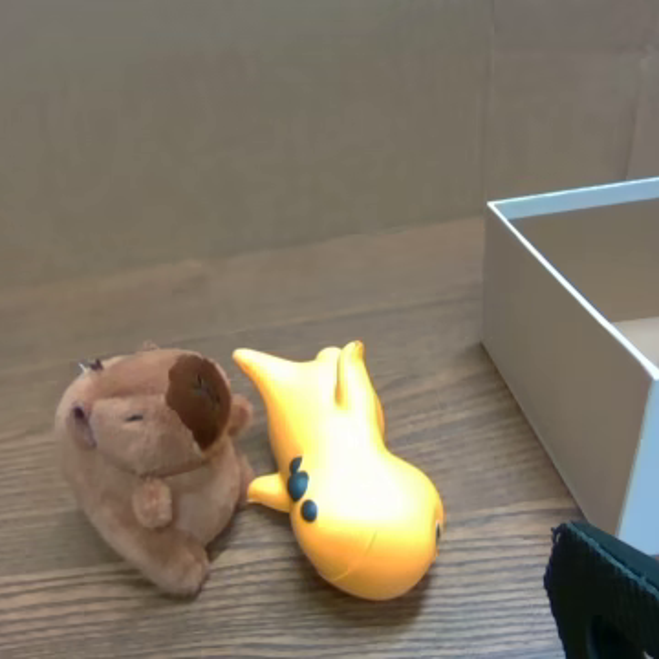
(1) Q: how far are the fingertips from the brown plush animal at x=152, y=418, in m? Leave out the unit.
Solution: 0.156
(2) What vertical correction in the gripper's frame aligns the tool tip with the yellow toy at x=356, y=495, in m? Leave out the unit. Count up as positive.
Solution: -0.091
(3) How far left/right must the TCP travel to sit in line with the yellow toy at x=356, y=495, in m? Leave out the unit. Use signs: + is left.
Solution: -0.038
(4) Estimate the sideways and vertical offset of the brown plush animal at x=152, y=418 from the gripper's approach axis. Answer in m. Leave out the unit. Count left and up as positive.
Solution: [0.045, -0.068]
